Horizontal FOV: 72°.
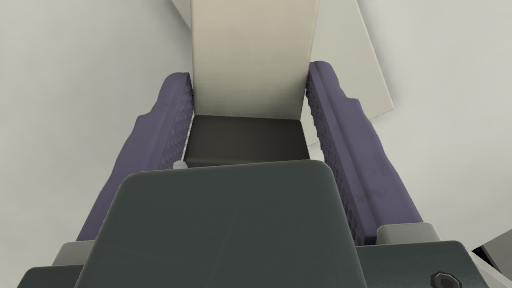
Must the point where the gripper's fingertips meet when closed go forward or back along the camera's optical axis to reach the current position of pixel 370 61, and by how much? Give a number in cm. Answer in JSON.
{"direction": "forward", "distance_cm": 12.0}

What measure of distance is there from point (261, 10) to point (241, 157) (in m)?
0.057

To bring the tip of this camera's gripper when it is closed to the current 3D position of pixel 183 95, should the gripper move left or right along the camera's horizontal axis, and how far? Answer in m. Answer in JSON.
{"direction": "left", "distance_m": 0.027}

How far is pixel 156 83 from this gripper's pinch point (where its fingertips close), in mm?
165

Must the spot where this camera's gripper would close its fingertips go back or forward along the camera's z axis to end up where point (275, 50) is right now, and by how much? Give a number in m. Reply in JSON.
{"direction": "back", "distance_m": 0.021}

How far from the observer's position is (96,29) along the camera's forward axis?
0.914 ft

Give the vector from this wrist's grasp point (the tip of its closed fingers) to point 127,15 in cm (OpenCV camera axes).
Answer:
(-9.6, -7.1, 10.7)

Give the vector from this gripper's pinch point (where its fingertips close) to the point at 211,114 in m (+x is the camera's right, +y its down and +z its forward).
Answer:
(-0.017, 0.015, -0.004)

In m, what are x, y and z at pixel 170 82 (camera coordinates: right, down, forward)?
(-0.037, -0.027, 0.152)

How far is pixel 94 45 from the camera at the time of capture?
0.286 m

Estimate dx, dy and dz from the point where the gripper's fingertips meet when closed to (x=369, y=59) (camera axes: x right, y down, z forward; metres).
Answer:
(0.095, -0.040, 0.119)

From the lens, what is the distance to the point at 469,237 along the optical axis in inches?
17.20

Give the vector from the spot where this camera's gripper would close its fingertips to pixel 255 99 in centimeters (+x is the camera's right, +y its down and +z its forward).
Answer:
(0.3, 0.9, -0.8)

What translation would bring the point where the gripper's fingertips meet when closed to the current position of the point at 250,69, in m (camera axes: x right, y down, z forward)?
(0.001, -0.003, -0.016)

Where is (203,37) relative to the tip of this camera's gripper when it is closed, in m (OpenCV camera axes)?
(-0.018, -0.014, -0.025)

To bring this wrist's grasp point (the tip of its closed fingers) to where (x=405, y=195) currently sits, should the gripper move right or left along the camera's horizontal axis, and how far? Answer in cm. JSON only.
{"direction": "right", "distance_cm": 4.0}

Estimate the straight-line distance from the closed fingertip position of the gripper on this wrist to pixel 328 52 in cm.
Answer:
13.7

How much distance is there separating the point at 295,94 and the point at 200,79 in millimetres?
42

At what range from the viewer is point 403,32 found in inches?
11.21

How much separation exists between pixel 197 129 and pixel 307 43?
0.058 m
